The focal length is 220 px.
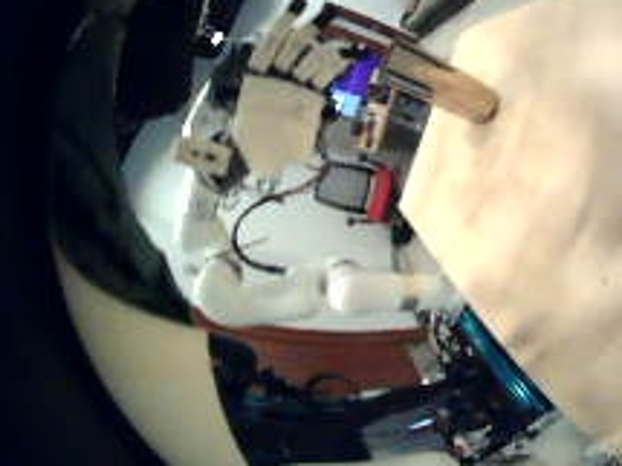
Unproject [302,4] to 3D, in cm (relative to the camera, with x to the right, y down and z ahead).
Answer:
(-4.0, -19.7, 14.6)

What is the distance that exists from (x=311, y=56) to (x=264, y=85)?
5.6 cm

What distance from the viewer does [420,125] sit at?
2126 mm

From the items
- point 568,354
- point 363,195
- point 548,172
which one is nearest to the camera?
point 568,354

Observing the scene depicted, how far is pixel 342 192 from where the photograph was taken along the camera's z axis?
2.11 m

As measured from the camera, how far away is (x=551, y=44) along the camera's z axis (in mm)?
122

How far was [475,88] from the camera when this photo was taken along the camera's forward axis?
0.29 metres

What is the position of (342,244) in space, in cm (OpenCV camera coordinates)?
(32.5, 12.2, 238.5)

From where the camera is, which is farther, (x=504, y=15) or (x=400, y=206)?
(x=400, y=206)

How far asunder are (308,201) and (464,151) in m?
2.09

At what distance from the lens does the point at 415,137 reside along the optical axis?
2.25m

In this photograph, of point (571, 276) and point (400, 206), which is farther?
point (400, 206)

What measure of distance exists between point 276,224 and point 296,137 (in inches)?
82.90

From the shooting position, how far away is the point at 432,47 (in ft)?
6.40

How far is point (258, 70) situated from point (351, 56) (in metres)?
0.10

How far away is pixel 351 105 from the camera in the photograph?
197.1 centimetres

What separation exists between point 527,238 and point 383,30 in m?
4.32

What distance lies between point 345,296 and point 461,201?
0.35 metres

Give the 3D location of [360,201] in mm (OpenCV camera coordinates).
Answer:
(450, -295, 2067)

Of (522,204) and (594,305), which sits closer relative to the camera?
(594,305)

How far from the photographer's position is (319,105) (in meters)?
0.24

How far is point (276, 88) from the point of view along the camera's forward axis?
0.712 feet

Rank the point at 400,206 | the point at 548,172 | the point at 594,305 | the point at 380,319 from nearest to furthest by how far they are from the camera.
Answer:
1. the point at 594,305
2. the point at 548,172
3. the point at 400,206
4. the point at 380,319
